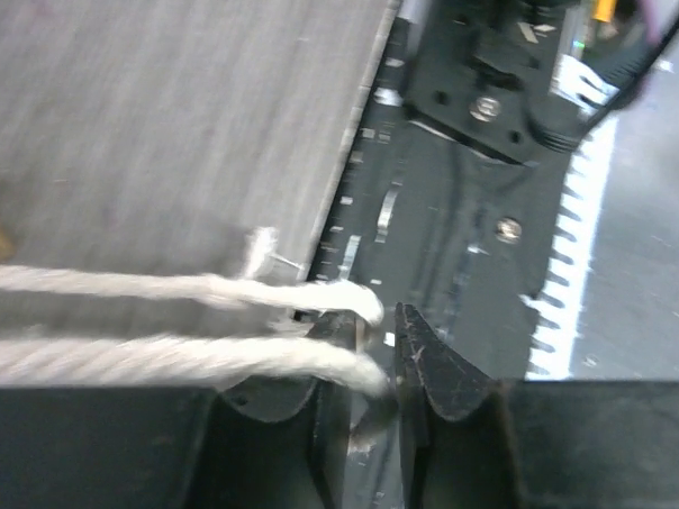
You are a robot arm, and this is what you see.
[INFO] nearest to cam (the point at (326, 179)|the point at (78, 318)): point at (78, 318)
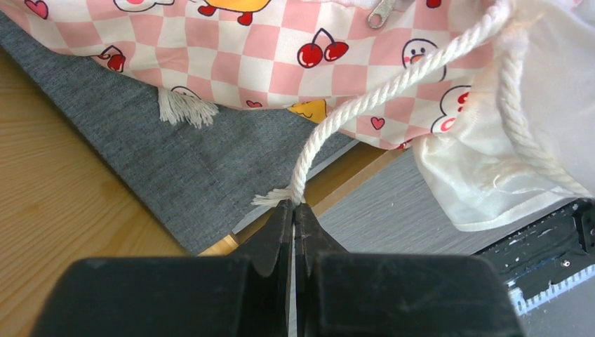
[INFO] nearest to cam (the point at (562, 88)|the point at (317, 52)): point at (562, 88)
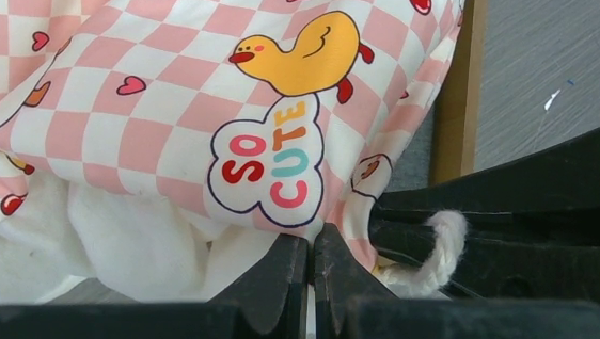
[INFO] nearest to cam (the point at (87, 32)|the point at (596, 270)): point at (596, 270)
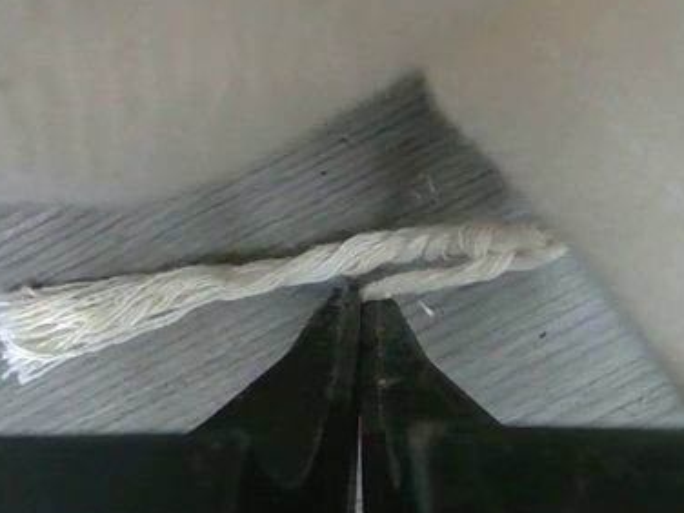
[INFO] nearest to cam (the point at (233, 406)|the point at (130, 253)): point at (233, 406)
